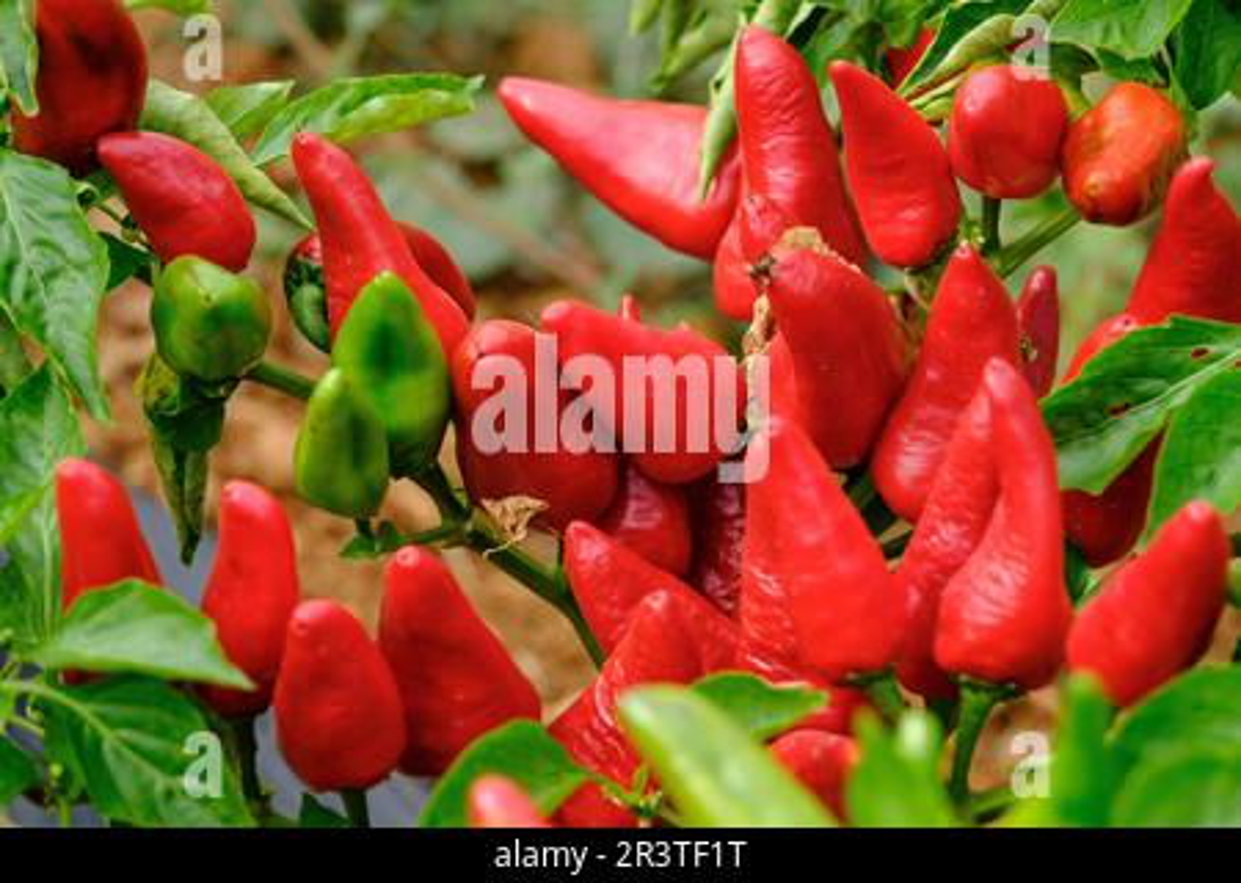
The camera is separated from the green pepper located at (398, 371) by 84 cm.
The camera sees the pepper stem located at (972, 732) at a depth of 79 cm.
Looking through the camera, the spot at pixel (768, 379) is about 87 cm away.
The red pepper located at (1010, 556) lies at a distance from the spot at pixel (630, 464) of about 14 cm.
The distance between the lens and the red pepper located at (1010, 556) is 76 cm.
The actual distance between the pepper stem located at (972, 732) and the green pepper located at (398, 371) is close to 17 cm.
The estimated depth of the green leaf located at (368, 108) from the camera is 91 cm.
